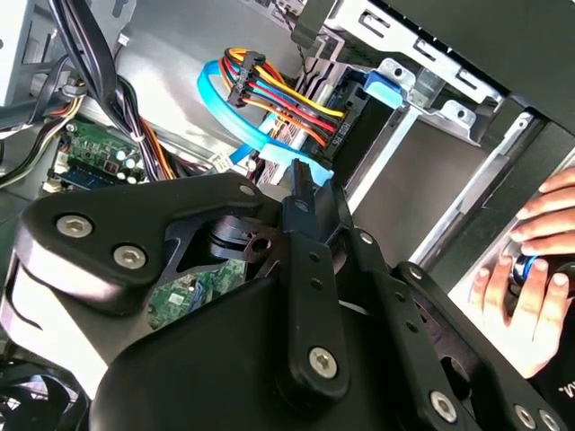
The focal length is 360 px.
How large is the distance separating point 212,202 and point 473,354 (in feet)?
0.265

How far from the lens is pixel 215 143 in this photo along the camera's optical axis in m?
0.317

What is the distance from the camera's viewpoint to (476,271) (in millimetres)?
397

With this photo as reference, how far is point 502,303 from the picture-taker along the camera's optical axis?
0.374m

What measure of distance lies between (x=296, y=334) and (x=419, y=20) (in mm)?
122

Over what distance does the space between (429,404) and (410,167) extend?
8.61 inches

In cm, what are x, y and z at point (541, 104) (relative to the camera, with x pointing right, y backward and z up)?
(10.5, -14.5, 4.5)

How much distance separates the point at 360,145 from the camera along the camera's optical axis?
0.169 metres

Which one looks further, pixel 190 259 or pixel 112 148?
pixel 112 148

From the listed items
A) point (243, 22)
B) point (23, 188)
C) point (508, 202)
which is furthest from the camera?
point (23, 188)

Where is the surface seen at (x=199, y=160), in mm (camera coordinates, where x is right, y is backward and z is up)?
(-79, -321, 48)

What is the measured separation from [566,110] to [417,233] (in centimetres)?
9.8

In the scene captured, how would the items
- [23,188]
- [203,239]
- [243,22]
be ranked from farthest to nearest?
[23,188]
[243,22]
[203,239]

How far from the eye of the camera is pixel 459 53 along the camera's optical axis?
0.444ft

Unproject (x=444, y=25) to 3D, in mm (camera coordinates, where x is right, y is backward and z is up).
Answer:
(59, -131, 70)

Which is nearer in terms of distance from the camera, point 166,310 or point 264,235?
point 264,235

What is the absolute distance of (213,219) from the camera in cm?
10.1

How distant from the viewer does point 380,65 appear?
0.490 feet

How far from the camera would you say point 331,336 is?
0.232ft

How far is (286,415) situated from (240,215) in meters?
0.059

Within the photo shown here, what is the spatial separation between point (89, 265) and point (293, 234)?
0.167ft

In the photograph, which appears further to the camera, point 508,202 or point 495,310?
point 495,310

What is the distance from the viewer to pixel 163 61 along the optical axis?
0.938ft
